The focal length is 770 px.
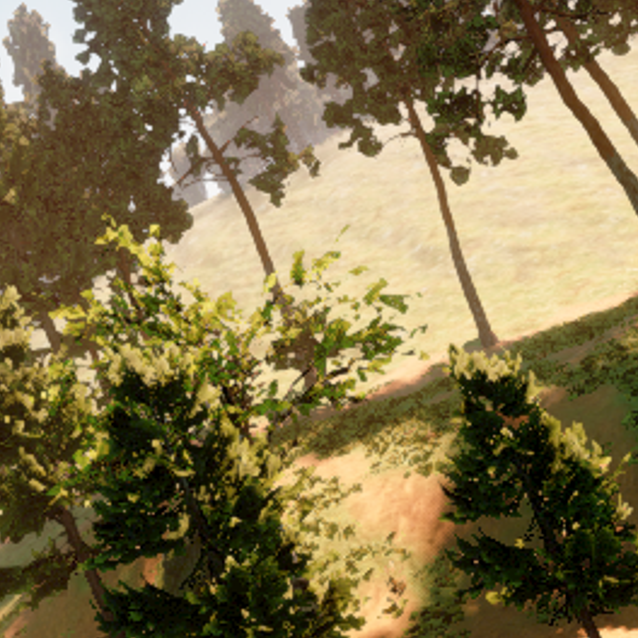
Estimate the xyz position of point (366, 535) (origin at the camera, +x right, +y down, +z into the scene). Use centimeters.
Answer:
(130, 648, 2445)

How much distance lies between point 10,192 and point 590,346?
30.6 m

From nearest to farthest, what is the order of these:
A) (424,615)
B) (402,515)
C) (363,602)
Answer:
(424,615), (363,602), (402,515)

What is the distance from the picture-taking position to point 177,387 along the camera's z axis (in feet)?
48.1

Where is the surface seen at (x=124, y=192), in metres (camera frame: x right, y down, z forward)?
(-11.61, -7.60, 44.30)

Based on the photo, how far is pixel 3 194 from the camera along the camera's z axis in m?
42.5

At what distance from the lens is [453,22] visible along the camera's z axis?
29359mm

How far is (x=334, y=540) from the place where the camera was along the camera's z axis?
24.8 meters

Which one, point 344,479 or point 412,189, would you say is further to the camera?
point 412,189

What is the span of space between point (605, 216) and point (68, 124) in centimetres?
3452

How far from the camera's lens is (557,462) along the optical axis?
12.8 m

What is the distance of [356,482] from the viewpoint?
1056 inches

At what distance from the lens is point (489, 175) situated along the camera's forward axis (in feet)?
230

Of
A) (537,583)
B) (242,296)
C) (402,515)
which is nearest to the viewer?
(537,583)

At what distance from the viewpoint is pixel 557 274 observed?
155ft

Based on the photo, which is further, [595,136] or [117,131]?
[117,131]

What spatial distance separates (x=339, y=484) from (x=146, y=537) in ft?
46.2

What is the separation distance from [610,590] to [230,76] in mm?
32720

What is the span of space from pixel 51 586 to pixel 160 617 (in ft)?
47.5

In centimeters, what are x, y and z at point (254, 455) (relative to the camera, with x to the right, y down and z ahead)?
(-132, 260, 1532)

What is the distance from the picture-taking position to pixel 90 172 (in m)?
42.7

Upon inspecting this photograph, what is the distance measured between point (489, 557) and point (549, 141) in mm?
66034

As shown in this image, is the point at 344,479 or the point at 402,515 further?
the point at 344,479
